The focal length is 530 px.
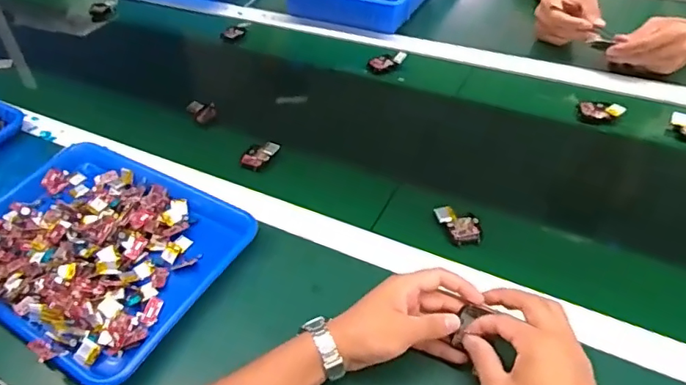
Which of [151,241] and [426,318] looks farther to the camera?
[151,241]

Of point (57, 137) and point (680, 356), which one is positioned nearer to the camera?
point (680, 356)

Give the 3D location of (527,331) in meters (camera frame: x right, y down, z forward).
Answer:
(0.143, 0.110, 0.423)

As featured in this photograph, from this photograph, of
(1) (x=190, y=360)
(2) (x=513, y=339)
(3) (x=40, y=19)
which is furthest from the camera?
(3) (x=40, y=19)

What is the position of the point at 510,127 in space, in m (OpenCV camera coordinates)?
(0.412, -0.159, 1.360)

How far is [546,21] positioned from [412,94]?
0.553 m

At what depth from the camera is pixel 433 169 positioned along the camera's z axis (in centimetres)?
143.1

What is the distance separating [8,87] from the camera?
142.4 centimetres

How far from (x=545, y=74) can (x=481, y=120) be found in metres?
0.583

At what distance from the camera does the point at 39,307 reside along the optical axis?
52.6 cm

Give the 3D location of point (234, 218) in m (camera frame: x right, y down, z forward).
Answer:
(-0.128, 0.030, 0.607)

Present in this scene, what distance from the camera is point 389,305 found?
0.465m

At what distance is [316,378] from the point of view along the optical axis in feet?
1.459

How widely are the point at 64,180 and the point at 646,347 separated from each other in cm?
69.9

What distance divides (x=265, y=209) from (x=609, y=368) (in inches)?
30.10

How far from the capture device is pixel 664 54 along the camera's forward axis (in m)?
0.758

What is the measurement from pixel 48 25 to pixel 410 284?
1.350 meters

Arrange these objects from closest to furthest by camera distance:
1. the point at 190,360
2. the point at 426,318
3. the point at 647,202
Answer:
the point at 426,318 < the point at 190,360 < the point at 647,202

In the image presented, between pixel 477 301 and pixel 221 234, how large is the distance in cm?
29.1

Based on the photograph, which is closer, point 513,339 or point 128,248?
point 513,339

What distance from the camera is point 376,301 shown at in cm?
47.0

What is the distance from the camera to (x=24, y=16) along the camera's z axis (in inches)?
54.07

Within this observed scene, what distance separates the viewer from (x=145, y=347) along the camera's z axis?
48.7 cm
